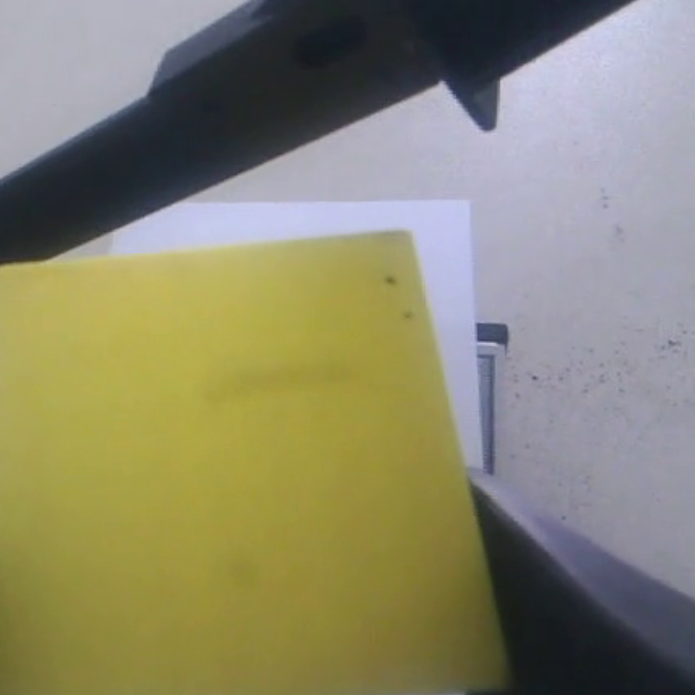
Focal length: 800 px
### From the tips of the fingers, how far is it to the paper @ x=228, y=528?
2.4 centimetres.

